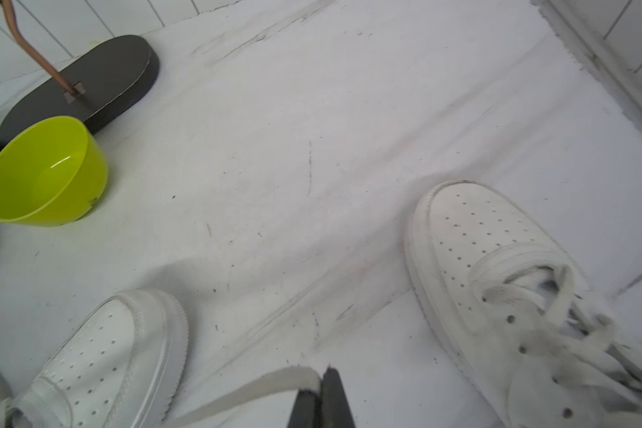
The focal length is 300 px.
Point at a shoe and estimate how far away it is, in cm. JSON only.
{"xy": [607, 419], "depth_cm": 10.9}
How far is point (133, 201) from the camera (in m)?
0.316
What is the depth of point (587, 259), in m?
0.219
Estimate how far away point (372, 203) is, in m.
0.267
